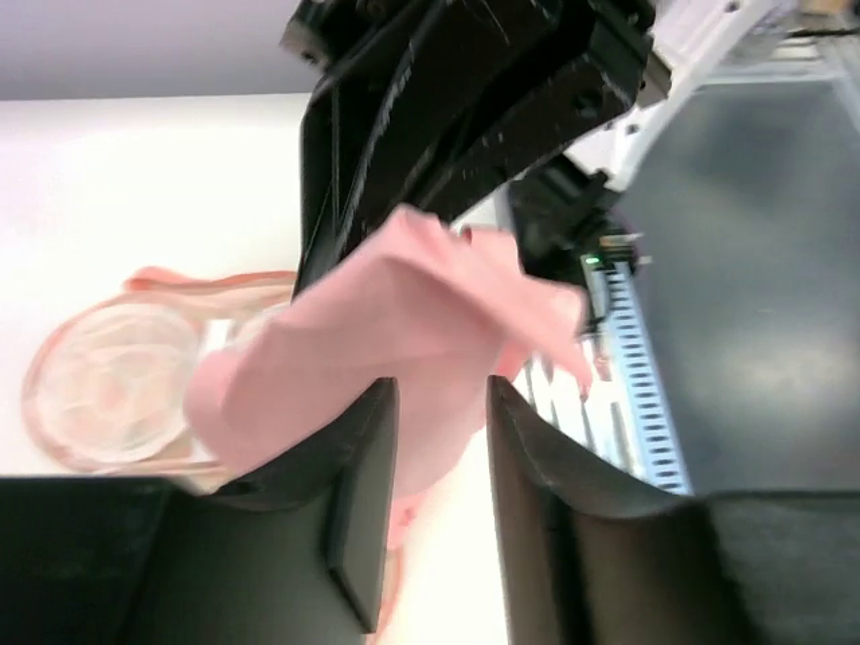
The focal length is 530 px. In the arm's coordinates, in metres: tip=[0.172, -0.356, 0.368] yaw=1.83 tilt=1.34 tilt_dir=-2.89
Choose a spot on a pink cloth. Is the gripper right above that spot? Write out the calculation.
Pink cloth: pixel (434, 308)
Where the gripper would land: (435, 524)
Gap right in the picture ≈ -0.001 m
Gap up in the picture ≈ 0.026 m
Picture right, in the arm's axes = (cos(yaw), sin(yaw)) = (cos(1.83), sin(1.83)) = (-0.256, 0.967)
Picture up, in the arm's axes = (-sin(yaw), cos(yaw)) = (-0.967, -0.256)
Move = gap right × picture right + gap up × picture up = -0.001 × (-0.256, 0.967) + 0.026 × (-0.967, -0.256) = (-0.025, -0.008) m
Goal = tip + move = (0.172, -0.356) + (-0.025, -0.008) = (0.147, -0.364) m
Distance to move = √((-0.025)² + (-0.008)²) = 0.026 m
Lined up (within 0.02 m)? 0.026 ≥ 0.02, so no
